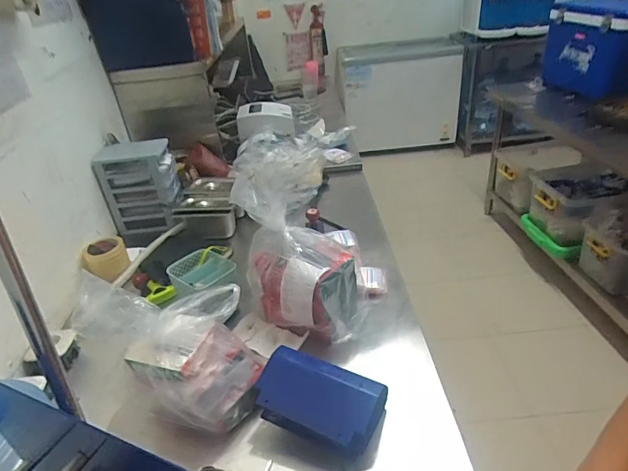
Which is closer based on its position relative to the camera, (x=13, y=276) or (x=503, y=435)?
(x=13, y=276)

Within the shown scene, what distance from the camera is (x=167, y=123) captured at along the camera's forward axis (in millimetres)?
1432

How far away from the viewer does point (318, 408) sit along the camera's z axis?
2.218ft

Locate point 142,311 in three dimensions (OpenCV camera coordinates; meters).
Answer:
(-0.263, 0.117, 0.653)

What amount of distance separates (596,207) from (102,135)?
73.82 inches

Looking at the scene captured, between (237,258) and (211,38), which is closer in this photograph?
(237,258)

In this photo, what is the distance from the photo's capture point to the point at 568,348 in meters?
1.793

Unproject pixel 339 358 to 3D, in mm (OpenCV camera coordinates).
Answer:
(51, 249, 862)

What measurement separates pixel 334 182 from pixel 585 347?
1296mm

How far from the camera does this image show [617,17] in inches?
67.11

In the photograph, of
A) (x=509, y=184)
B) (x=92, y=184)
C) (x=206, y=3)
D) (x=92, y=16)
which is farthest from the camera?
(x=509, y=184)

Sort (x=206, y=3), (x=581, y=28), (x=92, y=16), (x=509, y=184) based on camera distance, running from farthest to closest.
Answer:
(x=509, y=184) → (x=581, y=28) → (x=92, y=16) → (x=206, y=3)

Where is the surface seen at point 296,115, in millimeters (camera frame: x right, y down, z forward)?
(-84, -584, 2070)

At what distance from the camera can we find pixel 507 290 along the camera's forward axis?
1.948m

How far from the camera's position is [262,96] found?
2185mm

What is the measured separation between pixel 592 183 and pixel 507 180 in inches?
16.58

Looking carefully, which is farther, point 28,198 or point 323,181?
point 323,181

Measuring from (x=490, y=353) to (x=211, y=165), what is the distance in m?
1.367

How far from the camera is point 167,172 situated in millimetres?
1225

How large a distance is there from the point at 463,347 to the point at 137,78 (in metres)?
1.585

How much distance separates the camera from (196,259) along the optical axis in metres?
0.958

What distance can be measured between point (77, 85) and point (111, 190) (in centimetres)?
28.3

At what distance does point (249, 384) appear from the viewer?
70.6cm
